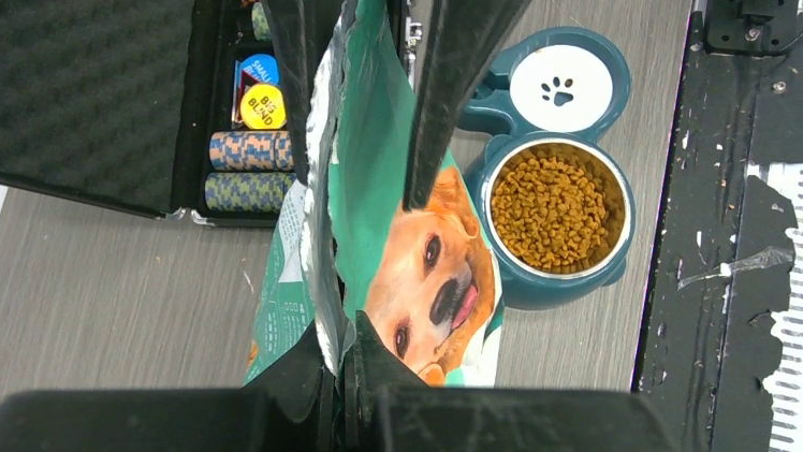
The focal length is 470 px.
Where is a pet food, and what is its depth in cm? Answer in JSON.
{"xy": [548, 209], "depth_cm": 38.1}
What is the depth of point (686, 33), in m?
0.446
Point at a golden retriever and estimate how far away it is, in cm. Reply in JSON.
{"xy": [428, 306], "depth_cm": 20.1}
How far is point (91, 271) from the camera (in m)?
0.516
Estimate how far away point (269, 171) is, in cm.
46.3
